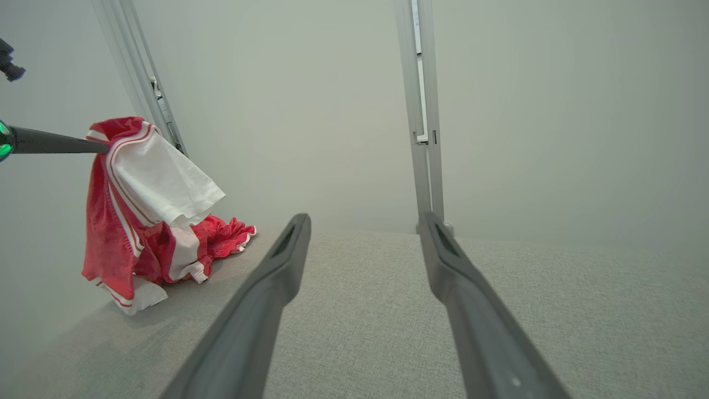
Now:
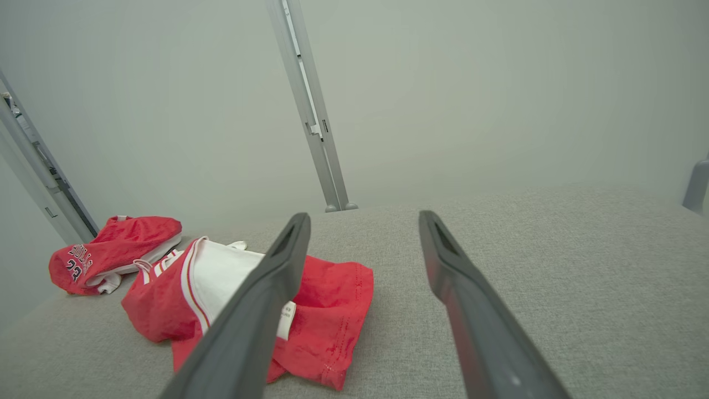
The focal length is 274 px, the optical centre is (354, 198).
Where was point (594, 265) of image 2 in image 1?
out of view
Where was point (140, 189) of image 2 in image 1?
[244, 174]
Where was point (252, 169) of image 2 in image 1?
[348, 172]
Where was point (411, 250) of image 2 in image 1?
[559, 324]
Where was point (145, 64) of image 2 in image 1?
[268, 60]
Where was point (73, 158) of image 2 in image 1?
[195, 139]
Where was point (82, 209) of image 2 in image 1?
hidden
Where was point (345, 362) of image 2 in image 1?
out of view
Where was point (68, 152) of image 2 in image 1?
[192, 133]
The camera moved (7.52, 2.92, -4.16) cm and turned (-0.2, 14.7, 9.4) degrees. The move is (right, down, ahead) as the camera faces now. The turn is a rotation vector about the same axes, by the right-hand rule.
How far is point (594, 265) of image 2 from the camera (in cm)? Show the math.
Same point in image 1: out of view, so can't triangulate
Estimated depth ~ 27.5 cm
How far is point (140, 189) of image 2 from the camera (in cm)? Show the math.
Same point in image 1: (244, 174)
Lens distortion: small
Without the rotation = (244, 174) rotated by (0.2, -14.7, -9.4) degrees = (148, 197)
Parallax in x = 148 - 140 = 8 px, too small to triangulate
Estimated depth ~ 96.7 cm
